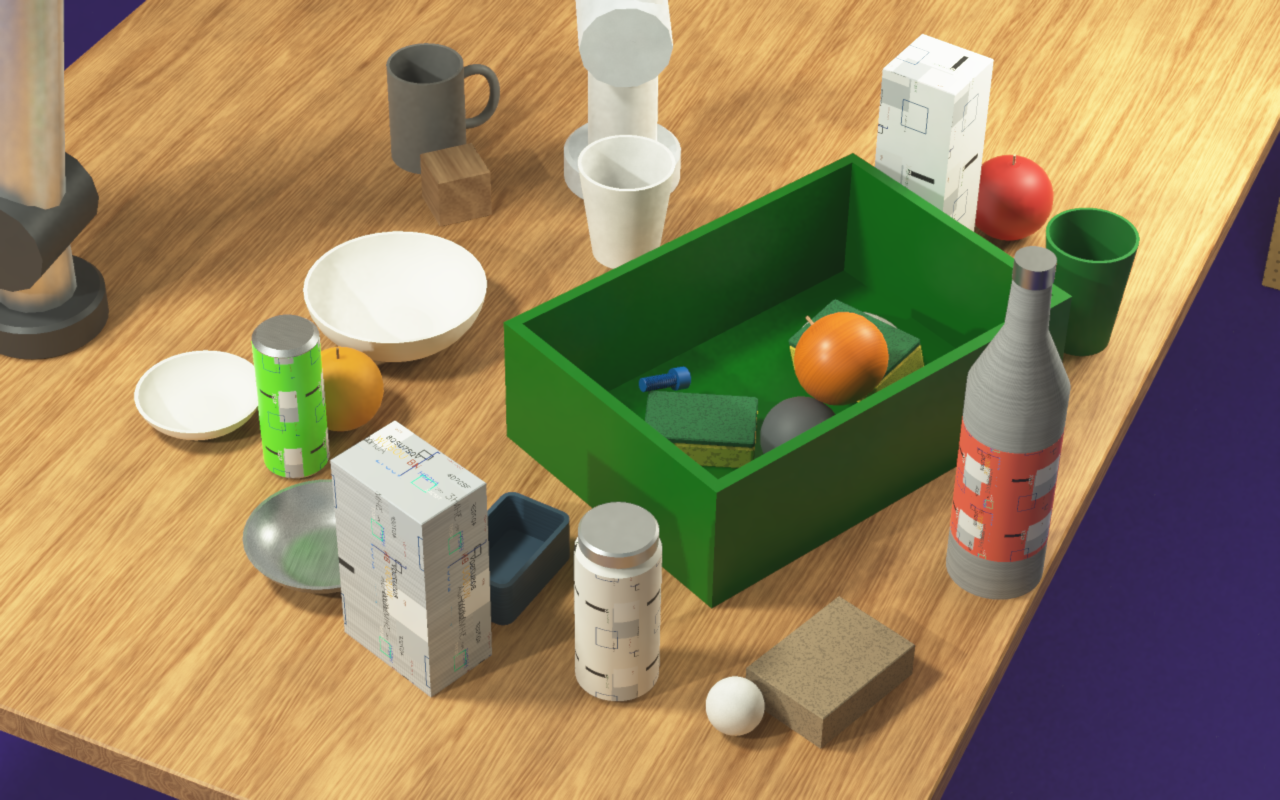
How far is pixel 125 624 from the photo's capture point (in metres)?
2.035

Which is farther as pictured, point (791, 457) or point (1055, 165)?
point (1055, 165)

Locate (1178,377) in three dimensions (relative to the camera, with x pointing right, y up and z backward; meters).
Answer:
(0.686, 0.029, -3.408)

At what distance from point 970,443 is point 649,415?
305 mm

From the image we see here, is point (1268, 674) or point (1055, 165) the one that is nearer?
point (1055, 165)

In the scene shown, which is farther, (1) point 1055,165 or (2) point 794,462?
(1) point 1055,165

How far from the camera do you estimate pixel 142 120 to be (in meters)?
2.555

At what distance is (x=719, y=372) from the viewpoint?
2271mm

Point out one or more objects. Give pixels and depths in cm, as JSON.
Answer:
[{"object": "box", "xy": [935, 124], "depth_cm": 226.1}, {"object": "cup", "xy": [1091, 272], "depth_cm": 222.7}]

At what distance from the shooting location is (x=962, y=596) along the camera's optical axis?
6.791 feet

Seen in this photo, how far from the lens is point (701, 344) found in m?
2.299

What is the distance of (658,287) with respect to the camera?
2221 millimetres

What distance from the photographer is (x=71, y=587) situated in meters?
2.065

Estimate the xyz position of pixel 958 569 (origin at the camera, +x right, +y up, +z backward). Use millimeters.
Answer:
(247, -131, -2070)

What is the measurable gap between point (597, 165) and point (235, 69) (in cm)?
45.0

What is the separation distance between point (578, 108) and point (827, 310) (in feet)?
1.483

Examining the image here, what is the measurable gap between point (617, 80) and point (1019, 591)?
613 millimetres

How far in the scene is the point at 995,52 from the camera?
2.665 m
